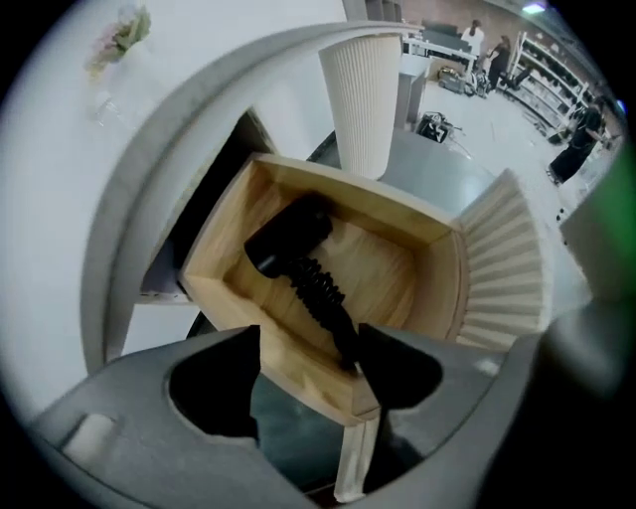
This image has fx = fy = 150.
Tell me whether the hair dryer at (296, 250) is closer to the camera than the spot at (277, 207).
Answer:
Yes.
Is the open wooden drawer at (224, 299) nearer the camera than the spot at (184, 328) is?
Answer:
Yes.
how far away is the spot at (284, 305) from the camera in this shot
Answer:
22.4 cm.
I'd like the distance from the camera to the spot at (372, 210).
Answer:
17.1 cm.
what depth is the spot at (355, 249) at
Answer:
22.2 cm.
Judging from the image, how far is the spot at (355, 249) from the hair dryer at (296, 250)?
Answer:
8.9 cm.
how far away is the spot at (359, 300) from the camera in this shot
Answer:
20.6 cm.
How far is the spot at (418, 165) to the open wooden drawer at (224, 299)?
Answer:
118.2 cm.
